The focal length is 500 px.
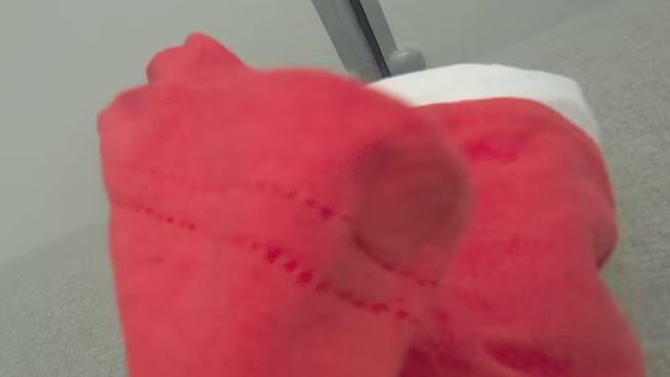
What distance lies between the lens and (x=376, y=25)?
1.986 ft

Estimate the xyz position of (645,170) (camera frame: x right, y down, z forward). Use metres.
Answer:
(0.104, -0.005, 0.195)

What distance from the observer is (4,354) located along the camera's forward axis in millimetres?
285

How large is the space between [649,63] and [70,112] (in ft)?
2.14

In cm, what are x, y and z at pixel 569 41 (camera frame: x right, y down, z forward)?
(11.6, -7.3, 28.9)

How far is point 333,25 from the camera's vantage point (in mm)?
606

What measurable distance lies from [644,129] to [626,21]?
95 mm

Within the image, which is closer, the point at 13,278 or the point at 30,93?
the point at 13,278

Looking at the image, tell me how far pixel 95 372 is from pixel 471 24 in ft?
1.76

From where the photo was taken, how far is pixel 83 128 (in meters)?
0.68

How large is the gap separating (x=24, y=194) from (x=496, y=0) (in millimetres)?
725

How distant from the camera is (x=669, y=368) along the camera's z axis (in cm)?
14.2

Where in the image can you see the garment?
(281, 312)

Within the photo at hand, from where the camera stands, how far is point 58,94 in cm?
64.1

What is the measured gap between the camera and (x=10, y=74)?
61.8cm

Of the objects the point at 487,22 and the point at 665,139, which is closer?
the point at 665,139

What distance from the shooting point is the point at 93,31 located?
589 mm
